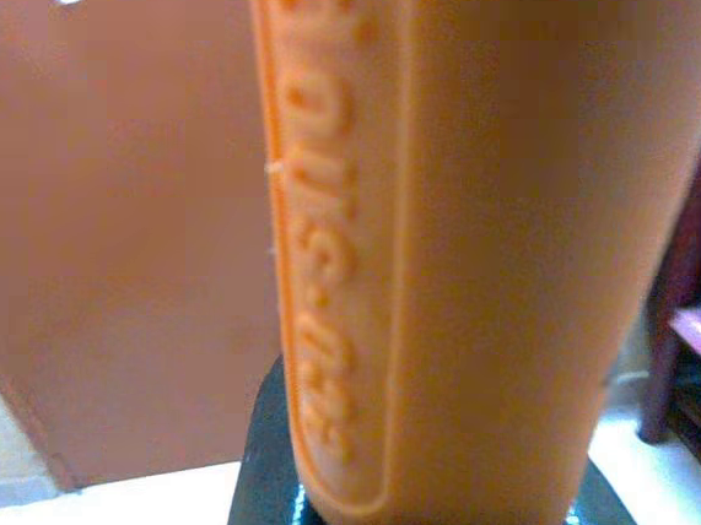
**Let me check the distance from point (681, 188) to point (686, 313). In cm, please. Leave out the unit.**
93.6

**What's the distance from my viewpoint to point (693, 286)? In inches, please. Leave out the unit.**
32.6

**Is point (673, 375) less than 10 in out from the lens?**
no

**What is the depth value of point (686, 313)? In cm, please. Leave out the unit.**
82.5

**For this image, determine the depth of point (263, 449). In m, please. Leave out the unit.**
0.076

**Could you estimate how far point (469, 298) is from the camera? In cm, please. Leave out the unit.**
5.0

